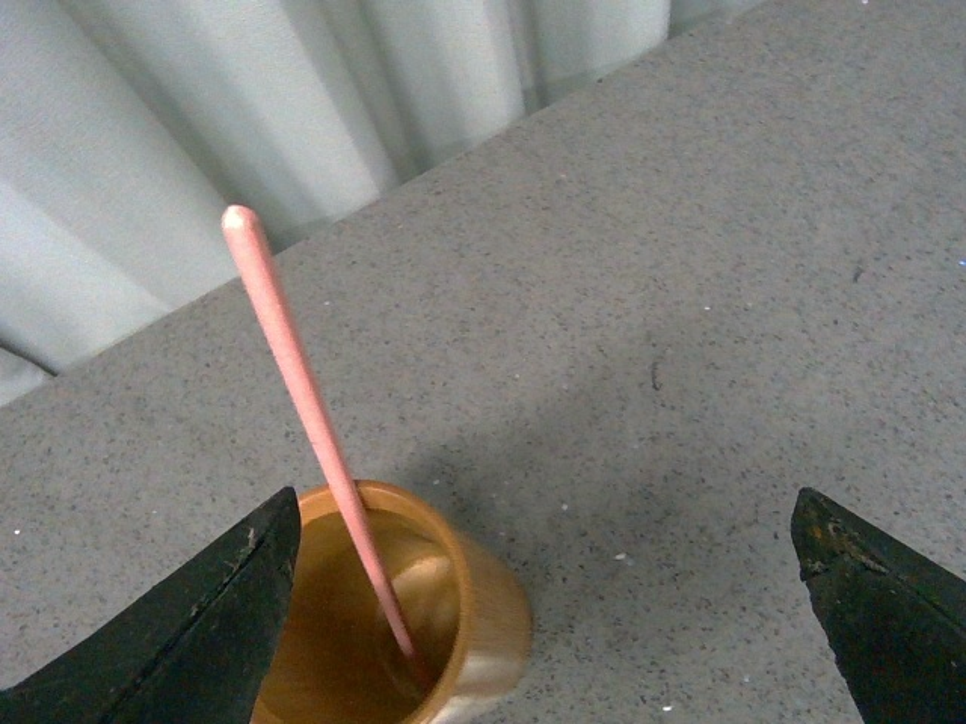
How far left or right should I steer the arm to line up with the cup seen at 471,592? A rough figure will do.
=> left: 12 millimetres
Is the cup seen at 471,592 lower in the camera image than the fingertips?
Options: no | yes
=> yes
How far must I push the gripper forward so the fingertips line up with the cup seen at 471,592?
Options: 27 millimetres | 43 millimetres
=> 43 millimetres
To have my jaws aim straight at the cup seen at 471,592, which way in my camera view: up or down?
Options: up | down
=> down
